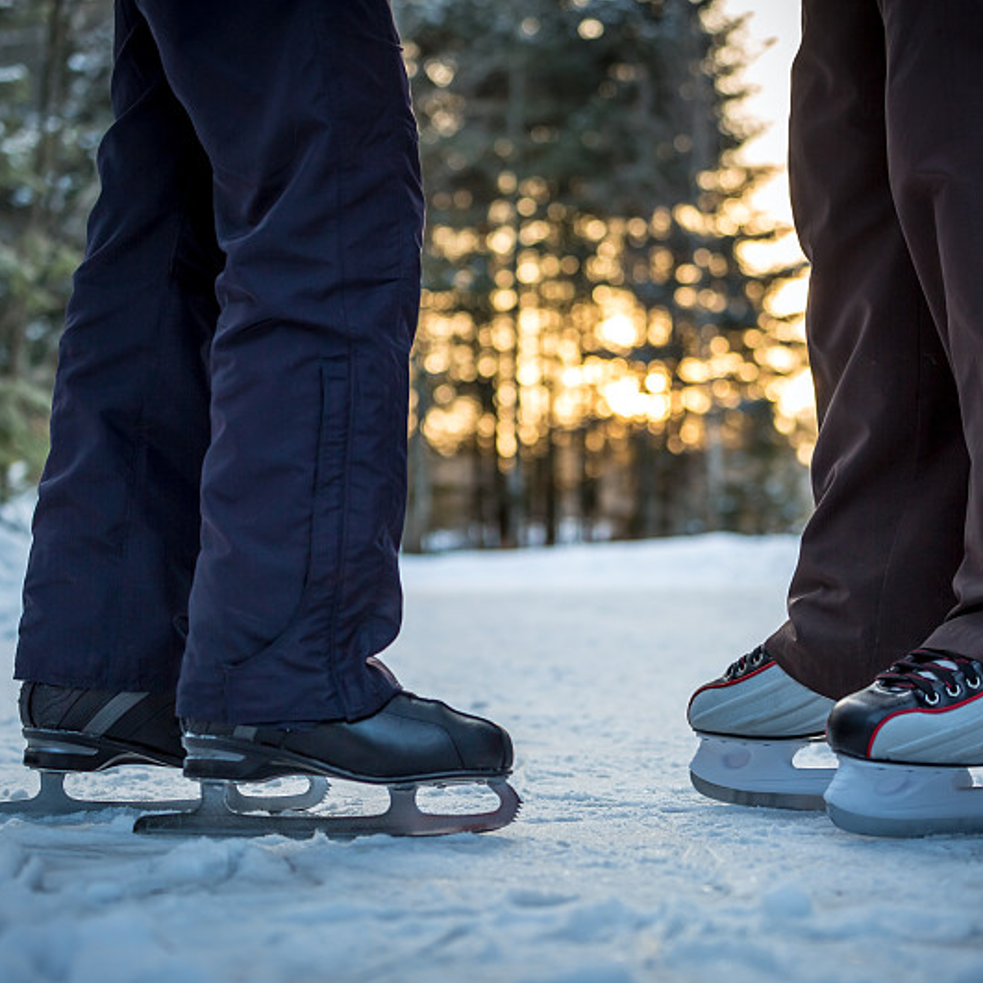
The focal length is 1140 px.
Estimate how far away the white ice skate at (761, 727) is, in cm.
152.5
